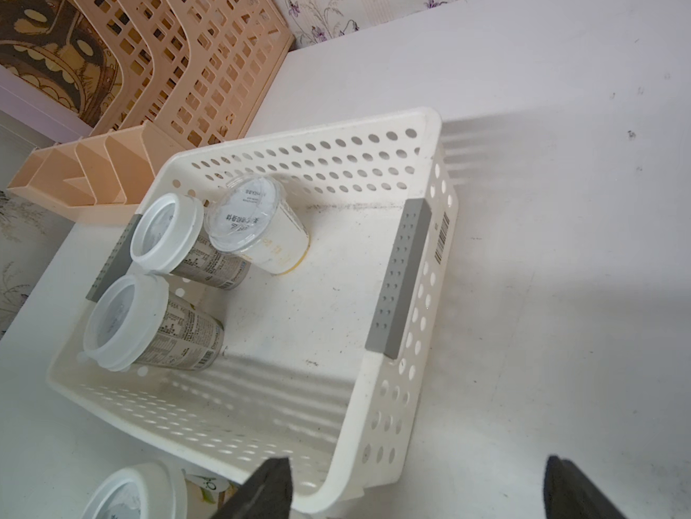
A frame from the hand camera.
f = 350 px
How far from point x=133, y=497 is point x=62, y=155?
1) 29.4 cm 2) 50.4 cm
2
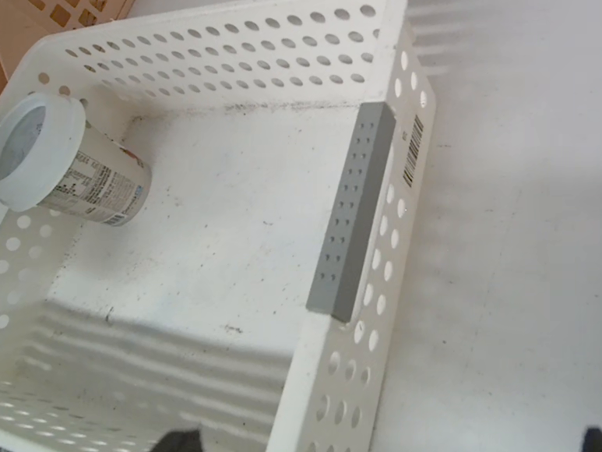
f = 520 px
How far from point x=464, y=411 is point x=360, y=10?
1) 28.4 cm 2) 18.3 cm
2
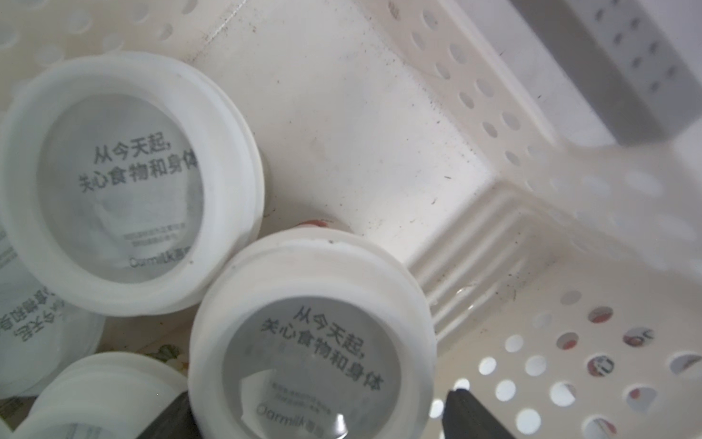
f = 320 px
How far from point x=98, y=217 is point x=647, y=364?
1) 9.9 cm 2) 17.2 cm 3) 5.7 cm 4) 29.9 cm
2
